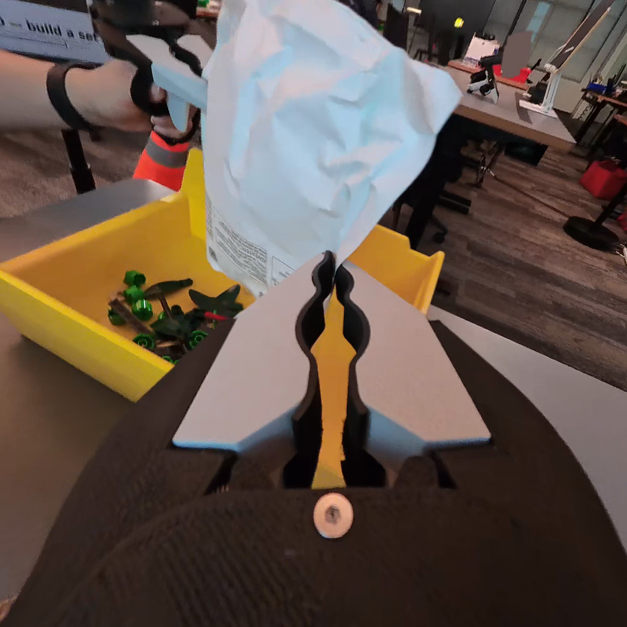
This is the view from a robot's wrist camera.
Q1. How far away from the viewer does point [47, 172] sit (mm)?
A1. Around 1726 millimetres.

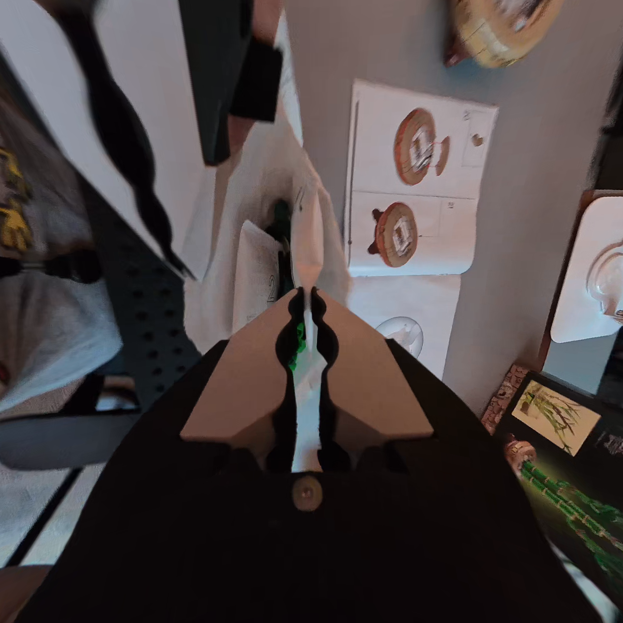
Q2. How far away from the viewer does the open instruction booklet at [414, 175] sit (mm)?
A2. Around 301 millimetres.

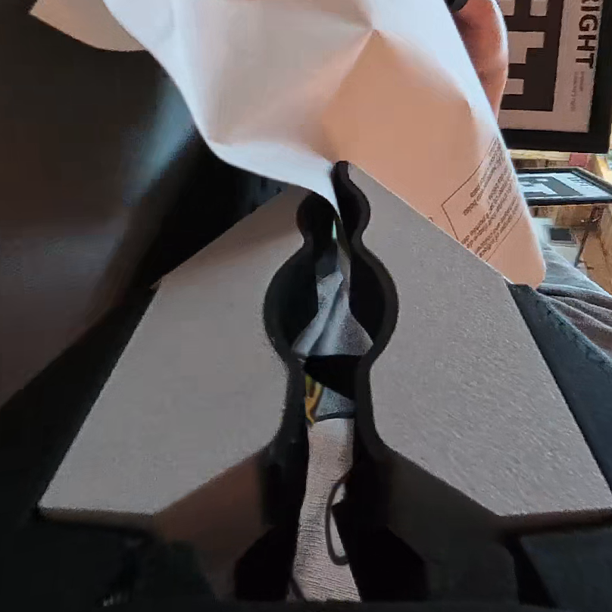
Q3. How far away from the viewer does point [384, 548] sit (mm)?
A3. Around 280 millimetres.

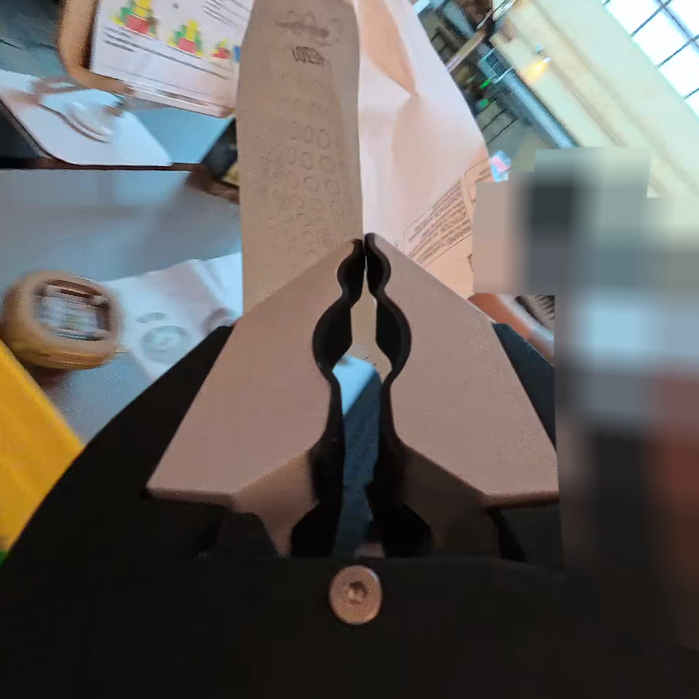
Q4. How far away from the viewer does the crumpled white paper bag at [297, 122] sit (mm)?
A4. Around 141 millimetres.

